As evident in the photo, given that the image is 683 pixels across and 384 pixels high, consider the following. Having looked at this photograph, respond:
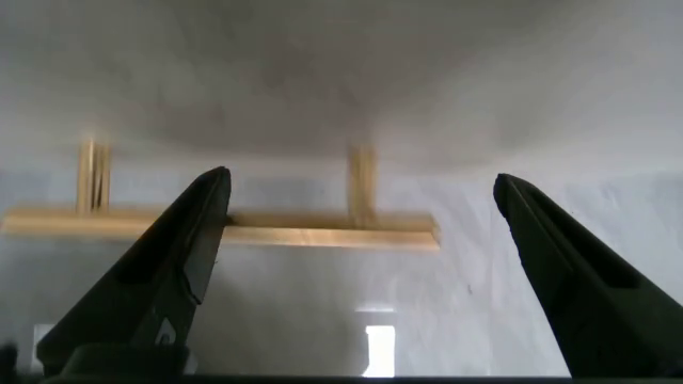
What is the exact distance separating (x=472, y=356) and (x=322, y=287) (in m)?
0.256

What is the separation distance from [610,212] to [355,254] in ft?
1.359

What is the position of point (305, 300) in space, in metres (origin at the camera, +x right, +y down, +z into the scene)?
(-0.051, 0.170, 0.539)

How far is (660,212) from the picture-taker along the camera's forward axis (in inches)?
21.70

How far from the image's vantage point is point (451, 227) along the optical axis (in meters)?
0.548

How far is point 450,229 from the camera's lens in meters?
0.548

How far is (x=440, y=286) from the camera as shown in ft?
1.784

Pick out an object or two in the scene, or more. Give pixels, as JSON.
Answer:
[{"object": "handle", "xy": [267, 226]}]

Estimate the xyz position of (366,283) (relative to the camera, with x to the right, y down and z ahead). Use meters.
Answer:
(0.043, 0.144, 0.543)

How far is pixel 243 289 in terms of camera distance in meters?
0.538

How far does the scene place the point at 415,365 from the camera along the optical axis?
0.536 m

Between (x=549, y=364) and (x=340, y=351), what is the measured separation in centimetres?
32.5

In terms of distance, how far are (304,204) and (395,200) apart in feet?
0.467

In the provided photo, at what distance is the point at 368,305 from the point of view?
54.1 cm

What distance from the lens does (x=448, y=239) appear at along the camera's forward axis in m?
0.547
